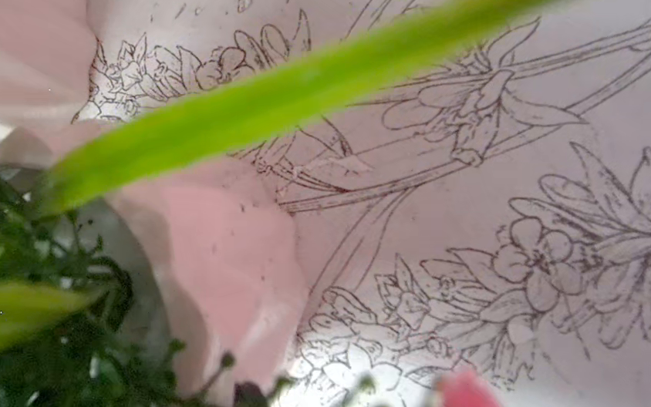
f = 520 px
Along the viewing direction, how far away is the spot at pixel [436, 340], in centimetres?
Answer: Approx. 16.8 centimeters.
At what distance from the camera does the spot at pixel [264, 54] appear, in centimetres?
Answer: Approx. 17.1 centimeters.
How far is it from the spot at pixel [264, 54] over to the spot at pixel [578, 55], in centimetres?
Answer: Approx. 8.7 centimeters.
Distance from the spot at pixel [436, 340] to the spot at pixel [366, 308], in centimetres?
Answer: Approx. 2.0 centimeters.
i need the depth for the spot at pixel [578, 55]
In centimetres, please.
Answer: Approx. 16.0 centimeters.
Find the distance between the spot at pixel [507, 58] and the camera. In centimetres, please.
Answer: Approx. 16.2 centimeters.
